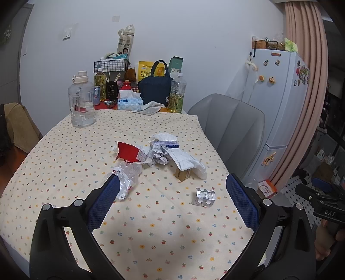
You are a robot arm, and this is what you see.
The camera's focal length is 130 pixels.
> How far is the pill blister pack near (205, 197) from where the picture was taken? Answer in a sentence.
In this image, the depth of the pill blister pack near (205, 197) is roughly 241 mm.
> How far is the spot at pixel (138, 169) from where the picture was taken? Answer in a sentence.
In this image, the depth of the spot at pixel (138, 169) is roughly 292 mm.
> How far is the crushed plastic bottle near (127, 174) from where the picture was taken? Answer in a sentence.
In this image, the depth of the crushed plastic bottle near (127, 174) is roughly 249 mm.
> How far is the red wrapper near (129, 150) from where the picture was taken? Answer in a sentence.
In this image, the depth of the red wrapper near (129, 150) is roughly 317 mm.
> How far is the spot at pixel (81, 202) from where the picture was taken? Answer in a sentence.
In this image, the depth of the spot at pixel (81, 202) is roughly 61 mm.
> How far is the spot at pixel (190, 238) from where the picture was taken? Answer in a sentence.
In this image, the depth of the spot at pixel (190, 238) is roughly 184 mm.
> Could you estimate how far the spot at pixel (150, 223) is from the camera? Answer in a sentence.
The distance from the camera to the spot at pixel (150, 223) comes out to 203 mm.
